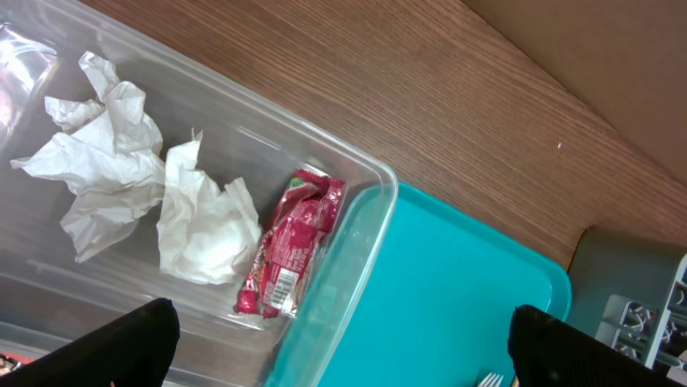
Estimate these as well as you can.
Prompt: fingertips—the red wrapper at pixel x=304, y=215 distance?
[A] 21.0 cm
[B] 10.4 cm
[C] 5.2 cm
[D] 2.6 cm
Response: A

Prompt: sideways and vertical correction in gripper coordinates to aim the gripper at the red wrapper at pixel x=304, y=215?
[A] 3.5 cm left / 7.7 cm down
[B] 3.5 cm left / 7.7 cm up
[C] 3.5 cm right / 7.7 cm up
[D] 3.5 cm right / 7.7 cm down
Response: A

